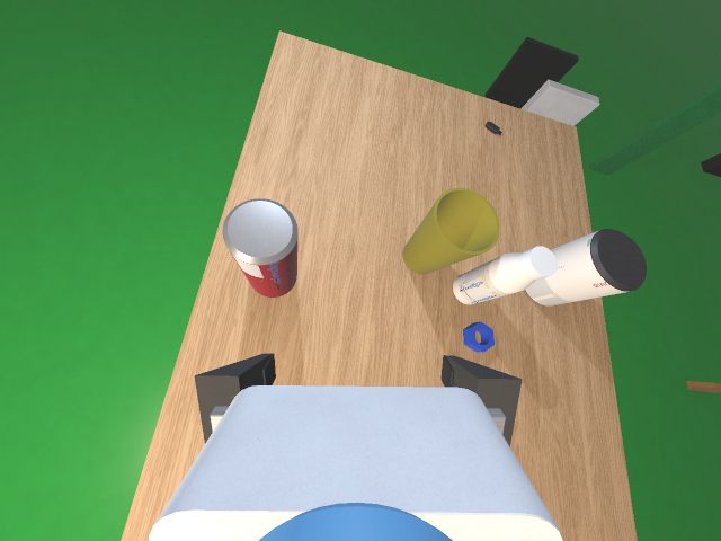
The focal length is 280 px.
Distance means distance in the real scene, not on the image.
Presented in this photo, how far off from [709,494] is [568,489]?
6.850 feet

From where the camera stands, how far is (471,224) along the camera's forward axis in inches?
12.35

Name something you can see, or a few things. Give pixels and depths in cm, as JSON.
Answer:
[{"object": "cup", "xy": [459, 225], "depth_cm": 32.9}, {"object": "nut", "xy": [484, 337], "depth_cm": 35.8}, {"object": "can", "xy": [264, 245], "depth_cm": 20.0}, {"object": "plug", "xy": [492, 127], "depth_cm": 47.0}, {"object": "bottle", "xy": [505, 275], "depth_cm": 28.6}]

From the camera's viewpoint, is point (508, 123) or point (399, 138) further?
point (508, 123)

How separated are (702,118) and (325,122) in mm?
2240

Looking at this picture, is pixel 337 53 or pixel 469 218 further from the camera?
pixel 337 53

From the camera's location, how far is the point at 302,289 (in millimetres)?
331

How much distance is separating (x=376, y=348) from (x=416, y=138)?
0.324 m

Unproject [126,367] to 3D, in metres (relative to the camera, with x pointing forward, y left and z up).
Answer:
(1.041, 0.872, -0.364)

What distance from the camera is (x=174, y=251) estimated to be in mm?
1190

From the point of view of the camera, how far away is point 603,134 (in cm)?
207.2

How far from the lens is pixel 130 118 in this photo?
131.0cm

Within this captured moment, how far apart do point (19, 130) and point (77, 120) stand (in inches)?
8.10

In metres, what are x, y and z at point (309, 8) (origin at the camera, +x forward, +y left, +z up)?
(1.766, 0.324, 1.657)

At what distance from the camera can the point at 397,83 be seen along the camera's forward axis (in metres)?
0.458

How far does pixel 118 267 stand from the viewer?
1.128 metres

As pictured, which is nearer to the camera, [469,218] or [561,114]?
[469,218]

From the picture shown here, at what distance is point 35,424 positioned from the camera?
942 mm
